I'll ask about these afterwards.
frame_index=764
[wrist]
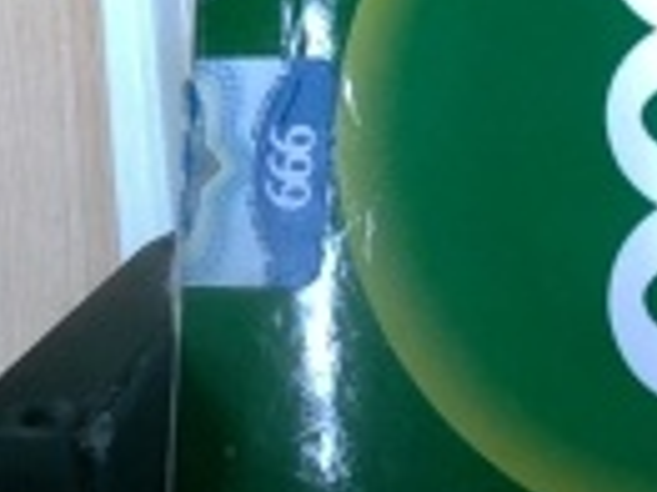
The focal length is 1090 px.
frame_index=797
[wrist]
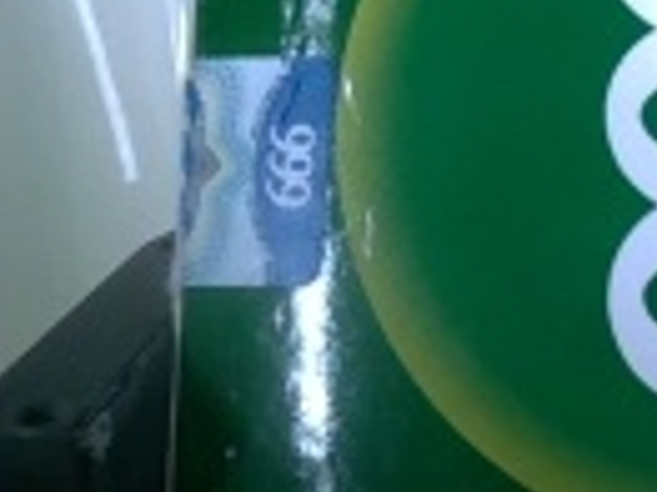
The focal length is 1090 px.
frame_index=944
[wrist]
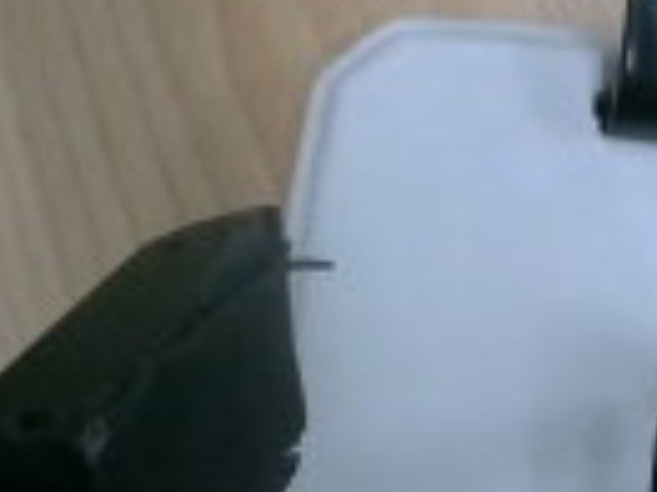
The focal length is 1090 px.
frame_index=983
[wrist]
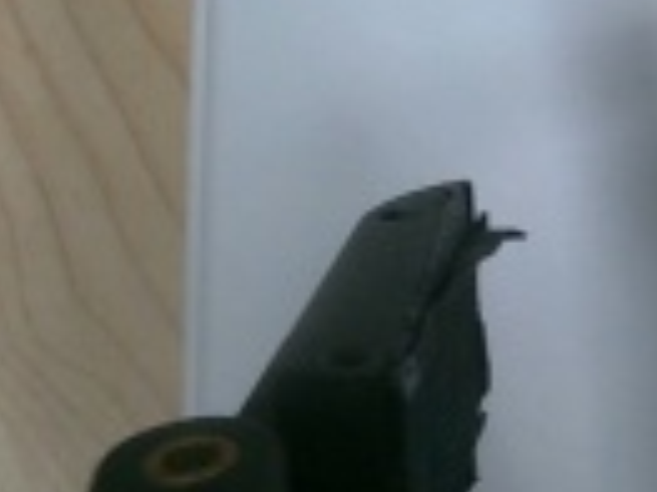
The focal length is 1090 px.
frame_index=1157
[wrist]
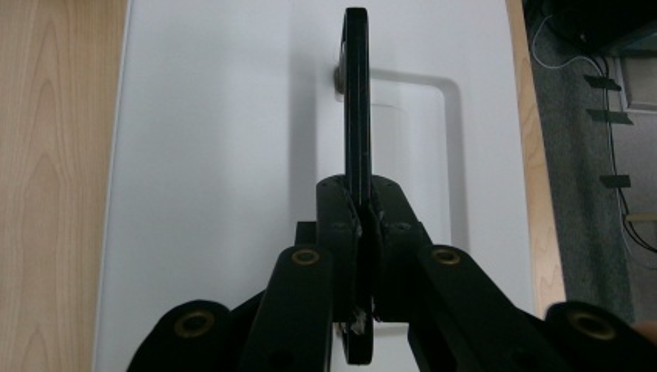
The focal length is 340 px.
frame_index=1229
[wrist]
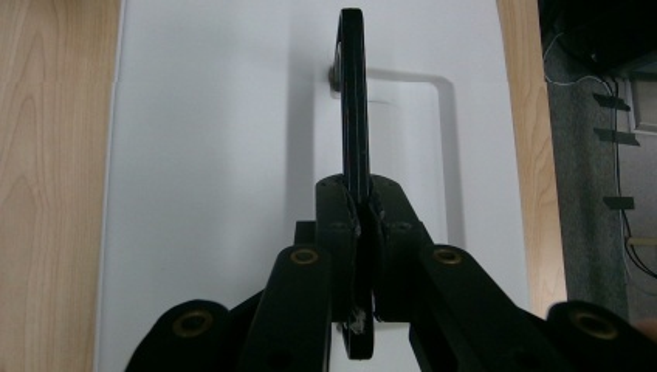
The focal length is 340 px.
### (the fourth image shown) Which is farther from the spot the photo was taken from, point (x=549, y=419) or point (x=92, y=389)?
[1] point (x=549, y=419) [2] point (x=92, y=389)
[2] point (x=92, y=389)

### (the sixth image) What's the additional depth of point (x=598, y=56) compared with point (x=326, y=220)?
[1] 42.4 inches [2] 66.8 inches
[1] 42.4 inches

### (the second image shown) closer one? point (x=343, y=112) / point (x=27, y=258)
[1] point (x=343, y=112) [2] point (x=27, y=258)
[1] point (x=343, y=112)

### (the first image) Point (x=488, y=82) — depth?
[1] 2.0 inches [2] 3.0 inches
[2] 3.0 inches

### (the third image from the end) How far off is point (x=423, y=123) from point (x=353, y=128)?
0.4 inches.

